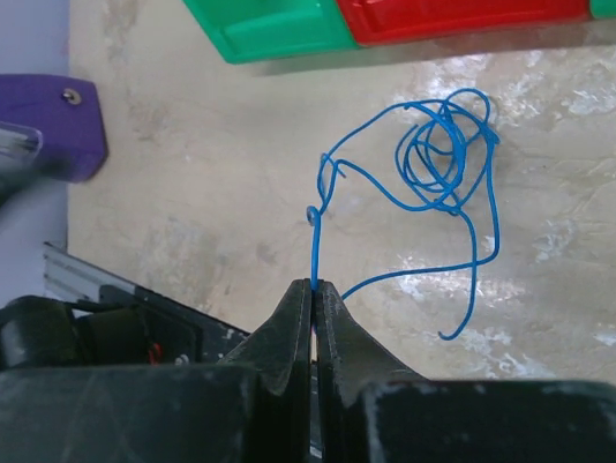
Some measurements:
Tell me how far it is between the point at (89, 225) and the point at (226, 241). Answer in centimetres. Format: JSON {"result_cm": 28.0}
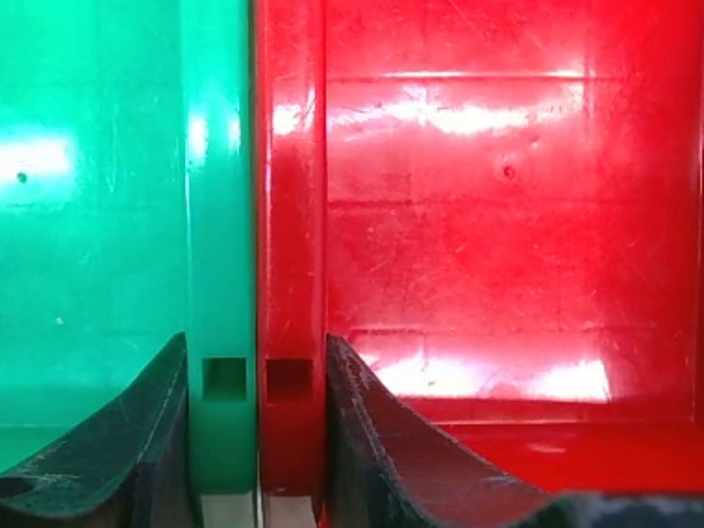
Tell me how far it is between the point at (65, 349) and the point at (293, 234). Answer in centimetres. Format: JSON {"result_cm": 9.4}
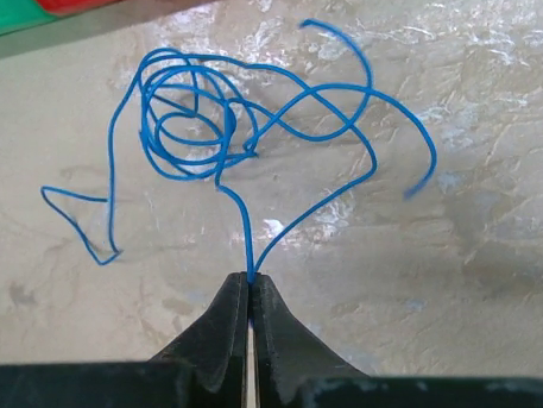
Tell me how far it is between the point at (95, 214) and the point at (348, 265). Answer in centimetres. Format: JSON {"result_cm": 14.1}
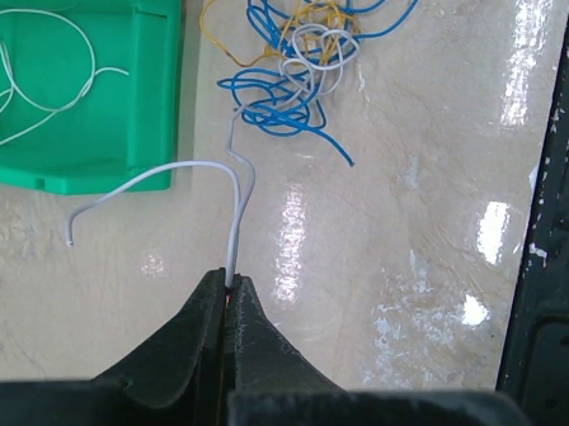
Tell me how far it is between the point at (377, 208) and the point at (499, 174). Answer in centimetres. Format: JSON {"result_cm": 7.2}
